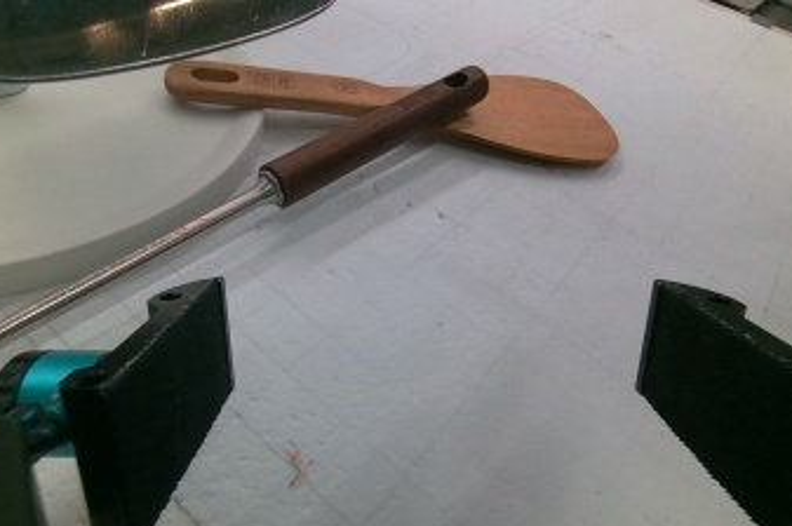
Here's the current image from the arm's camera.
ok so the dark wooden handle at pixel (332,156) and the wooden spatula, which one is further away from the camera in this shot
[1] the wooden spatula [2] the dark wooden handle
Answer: 1
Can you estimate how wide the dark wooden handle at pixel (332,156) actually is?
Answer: 1.7 centimeters
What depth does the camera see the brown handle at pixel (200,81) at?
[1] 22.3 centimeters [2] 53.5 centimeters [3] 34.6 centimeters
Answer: 1
